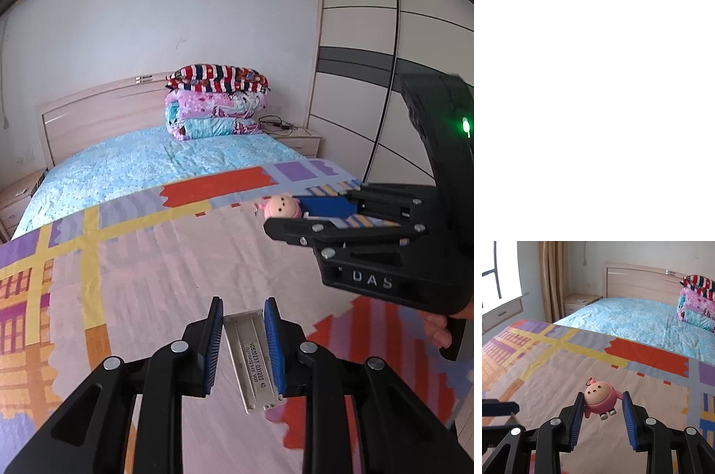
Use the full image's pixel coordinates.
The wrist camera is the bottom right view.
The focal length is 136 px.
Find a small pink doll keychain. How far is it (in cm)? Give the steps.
Position in the image: (598, 400)
Endpoints: (584, 396), (616, 402)
Apparent span = sqrt((616 - 584)**2 + (402 - 396)**2) = 33 px
Physical span ~ 2.7 cm
Depth = focal length * physical span / apparent span = 136 * 2.7 / 33 = 11.1 cm
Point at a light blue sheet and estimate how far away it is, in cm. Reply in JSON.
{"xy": [650, 324], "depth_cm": 99.0}
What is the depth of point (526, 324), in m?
0.41
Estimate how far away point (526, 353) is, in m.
0.29
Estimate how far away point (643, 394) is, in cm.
20.6
